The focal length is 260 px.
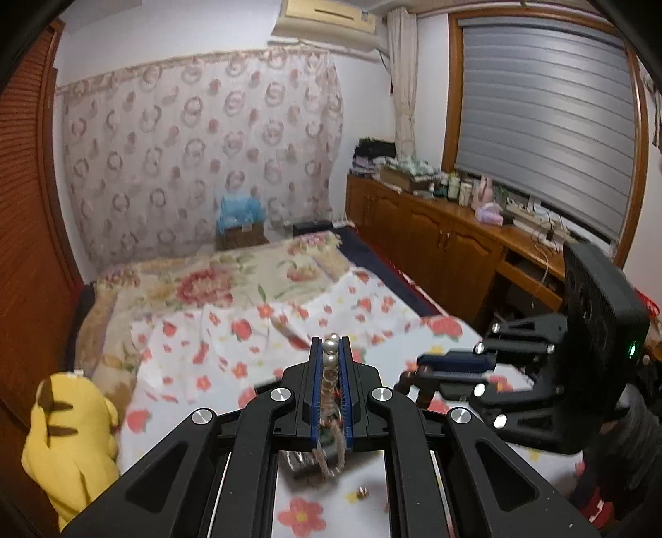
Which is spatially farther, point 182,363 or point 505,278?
point 505,278

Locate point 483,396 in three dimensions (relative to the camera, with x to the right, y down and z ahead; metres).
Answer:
(0.095, 0.072, 0.127)

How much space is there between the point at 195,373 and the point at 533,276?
4.850 feet

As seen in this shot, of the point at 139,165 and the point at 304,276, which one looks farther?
the point at 139,165

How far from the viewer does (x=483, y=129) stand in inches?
53.36

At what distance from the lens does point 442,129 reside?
1608 mm

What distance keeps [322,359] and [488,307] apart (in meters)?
1.574

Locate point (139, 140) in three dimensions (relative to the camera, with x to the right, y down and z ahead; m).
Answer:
(-1.363, -1.008, 1.214)

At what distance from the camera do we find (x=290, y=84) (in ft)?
5.001

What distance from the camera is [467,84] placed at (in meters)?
1.280

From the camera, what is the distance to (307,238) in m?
1.462

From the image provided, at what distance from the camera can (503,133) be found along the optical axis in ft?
4.039

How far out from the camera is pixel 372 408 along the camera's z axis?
0.249ft

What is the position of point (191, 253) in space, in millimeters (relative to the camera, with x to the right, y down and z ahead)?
(-1151, -229, 1869)

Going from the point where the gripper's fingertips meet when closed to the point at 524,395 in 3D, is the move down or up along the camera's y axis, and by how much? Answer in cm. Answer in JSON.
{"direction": "down", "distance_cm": 3.6}

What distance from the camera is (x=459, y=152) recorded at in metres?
1.616

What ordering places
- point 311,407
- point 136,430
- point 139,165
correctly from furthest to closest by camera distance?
point 139,165
point 136,430
point 311,407

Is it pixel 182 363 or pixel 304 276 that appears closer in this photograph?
pixel 182 363

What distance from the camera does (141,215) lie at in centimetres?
149.8

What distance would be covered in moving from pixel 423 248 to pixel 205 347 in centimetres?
144.0

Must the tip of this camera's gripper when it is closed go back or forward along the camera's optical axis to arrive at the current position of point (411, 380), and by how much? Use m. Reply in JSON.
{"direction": "forward", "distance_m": 0.037}

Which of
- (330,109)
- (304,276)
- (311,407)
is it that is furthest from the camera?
(330,109)

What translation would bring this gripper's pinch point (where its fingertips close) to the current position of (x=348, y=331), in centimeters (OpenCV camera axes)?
(5.4, 11.6, 63.6)

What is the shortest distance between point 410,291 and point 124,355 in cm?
116.2

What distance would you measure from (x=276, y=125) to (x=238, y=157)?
38.6 cm

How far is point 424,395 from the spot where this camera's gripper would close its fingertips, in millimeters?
87

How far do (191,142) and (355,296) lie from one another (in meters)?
1.605
